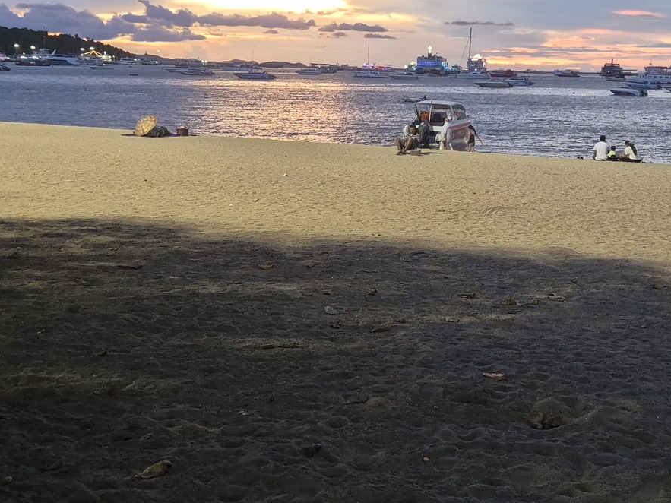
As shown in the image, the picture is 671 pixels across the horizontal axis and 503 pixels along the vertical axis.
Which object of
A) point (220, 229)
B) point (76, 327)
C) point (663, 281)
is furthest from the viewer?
point (220, 229)

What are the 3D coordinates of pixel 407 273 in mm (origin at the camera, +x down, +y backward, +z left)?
(222, -9283, -767)

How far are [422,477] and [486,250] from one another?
666cm

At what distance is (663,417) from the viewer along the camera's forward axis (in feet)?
17.0

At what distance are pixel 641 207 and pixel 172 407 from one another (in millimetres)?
11542

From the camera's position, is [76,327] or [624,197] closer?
[76,327]

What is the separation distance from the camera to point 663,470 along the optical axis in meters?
4.45

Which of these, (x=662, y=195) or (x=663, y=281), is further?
(x=662, y=195)

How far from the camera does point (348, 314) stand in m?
7.62

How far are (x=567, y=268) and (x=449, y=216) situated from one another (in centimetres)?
418

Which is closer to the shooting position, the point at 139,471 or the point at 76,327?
the point at 139,471

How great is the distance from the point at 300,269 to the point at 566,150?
4085cm

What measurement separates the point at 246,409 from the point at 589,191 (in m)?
13.3

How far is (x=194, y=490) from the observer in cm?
432

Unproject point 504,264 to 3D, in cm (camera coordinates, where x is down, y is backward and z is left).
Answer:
(13, -996, -191)

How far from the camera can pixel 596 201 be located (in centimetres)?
1572

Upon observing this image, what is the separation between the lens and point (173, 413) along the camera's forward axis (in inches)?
209

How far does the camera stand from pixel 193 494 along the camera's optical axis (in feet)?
14.0

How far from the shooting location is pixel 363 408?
5.36 meters

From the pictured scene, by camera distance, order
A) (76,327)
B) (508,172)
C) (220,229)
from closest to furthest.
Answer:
(76,327) < (220,229) < (508,172)

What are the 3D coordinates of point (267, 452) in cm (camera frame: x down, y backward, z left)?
(102, -472, 33)

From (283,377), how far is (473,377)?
1.25m

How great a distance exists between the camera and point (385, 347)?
6.64 meters
